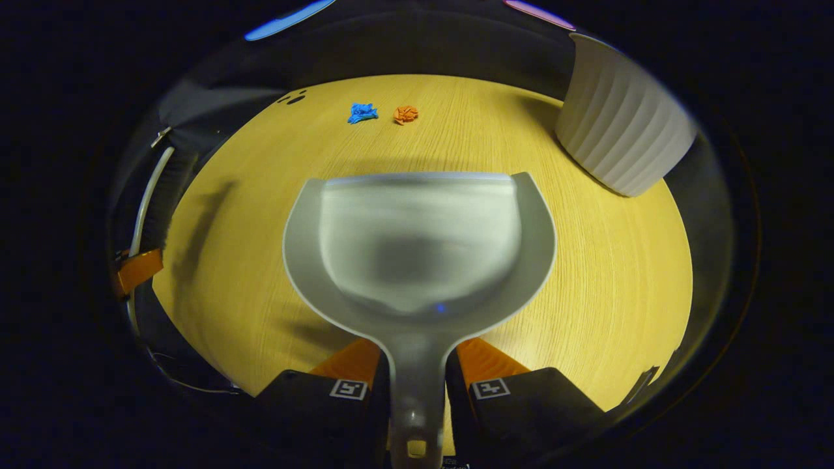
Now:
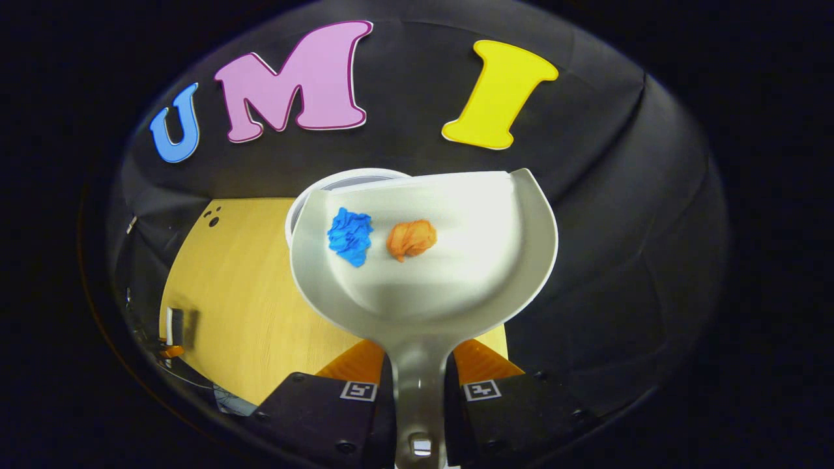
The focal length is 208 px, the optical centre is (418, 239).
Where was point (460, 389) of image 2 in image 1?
on the gripper
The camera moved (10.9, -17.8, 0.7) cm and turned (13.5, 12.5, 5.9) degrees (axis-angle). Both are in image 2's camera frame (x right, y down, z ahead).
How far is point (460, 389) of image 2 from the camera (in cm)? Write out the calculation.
Match in image 1: it moves with the camera, so can't triangulate
Estimated depth ≈ 6.5 cm
